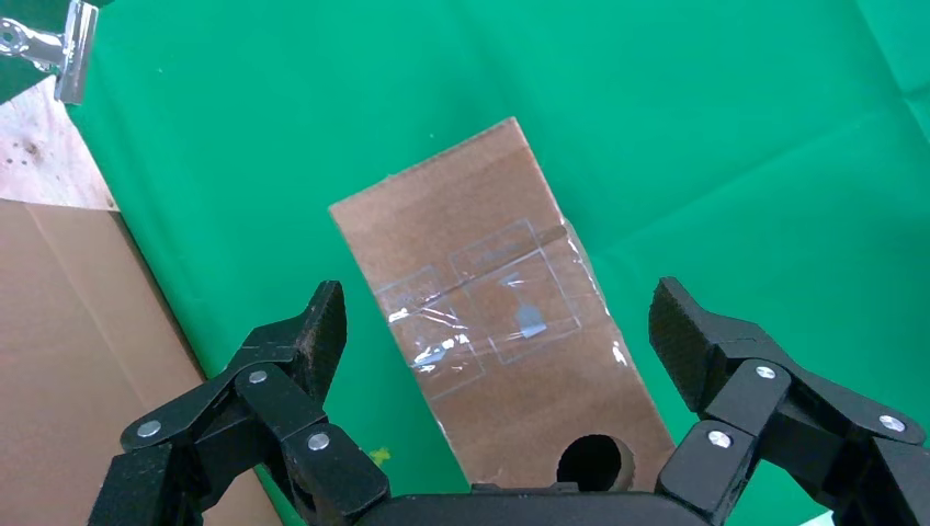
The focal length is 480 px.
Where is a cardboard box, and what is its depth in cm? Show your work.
Location: (463, 240)
Edges: (420, 384), (599, 293)
Span in pixels = √((599 - 420)² + (384 - 293)²) = 201 px
Actual span ≈ 5.1 cm
Depth = focal length × actual span / span in pixels = 480 × 5.1 / 201 = 12.2 cm
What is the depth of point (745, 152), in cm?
35.7
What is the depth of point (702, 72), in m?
0.35
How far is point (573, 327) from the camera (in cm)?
12.1
